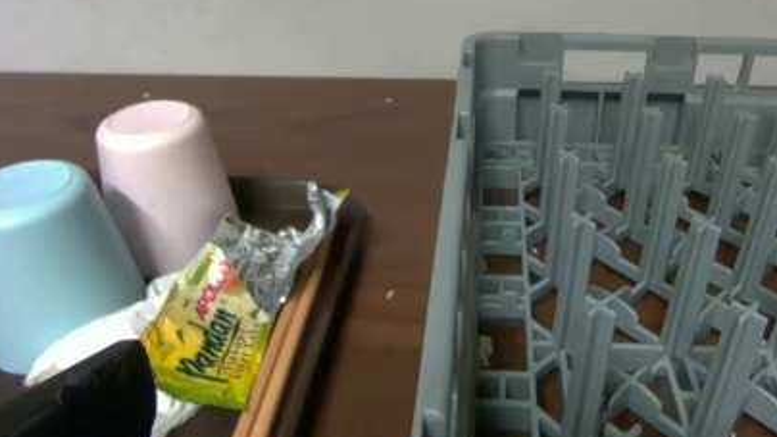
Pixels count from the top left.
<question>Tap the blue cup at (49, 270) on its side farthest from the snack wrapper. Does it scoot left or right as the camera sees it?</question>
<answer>right</answer>
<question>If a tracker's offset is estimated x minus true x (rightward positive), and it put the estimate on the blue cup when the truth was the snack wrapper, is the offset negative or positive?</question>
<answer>negative</answer>
